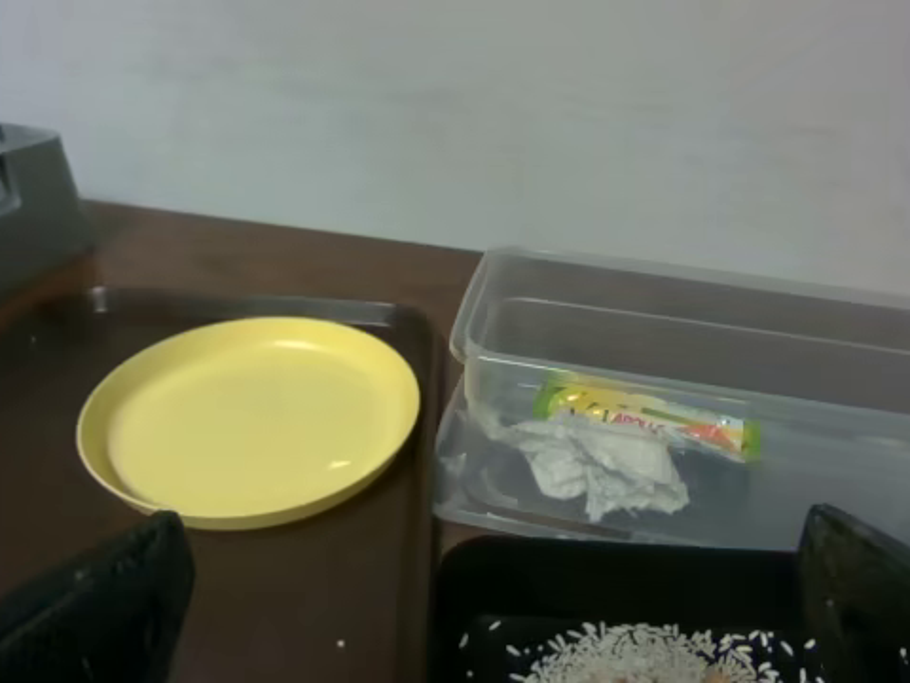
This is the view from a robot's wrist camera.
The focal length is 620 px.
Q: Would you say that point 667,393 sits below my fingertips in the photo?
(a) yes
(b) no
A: b
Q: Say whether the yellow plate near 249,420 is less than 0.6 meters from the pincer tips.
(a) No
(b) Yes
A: b
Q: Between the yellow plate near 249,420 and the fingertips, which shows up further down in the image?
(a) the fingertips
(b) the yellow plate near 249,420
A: a
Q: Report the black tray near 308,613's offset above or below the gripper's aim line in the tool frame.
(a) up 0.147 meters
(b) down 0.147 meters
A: b
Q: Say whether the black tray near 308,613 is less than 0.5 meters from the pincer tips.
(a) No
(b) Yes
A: b
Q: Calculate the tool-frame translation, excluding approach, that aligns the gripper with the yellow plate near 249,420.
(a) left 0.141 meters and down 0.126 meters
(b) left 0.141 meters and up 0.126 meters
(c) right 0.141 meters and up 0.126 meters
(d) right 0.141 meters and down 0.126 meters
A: a
